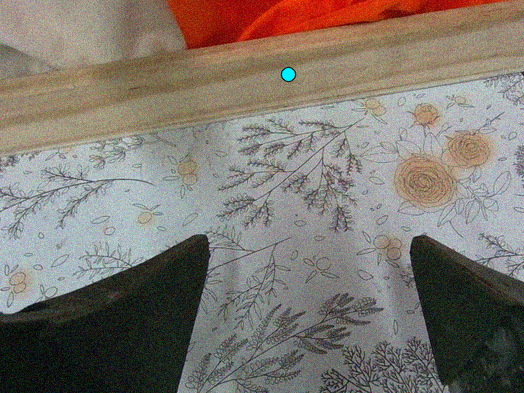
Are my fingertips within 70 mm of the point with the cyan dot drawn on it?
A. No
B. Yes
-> A
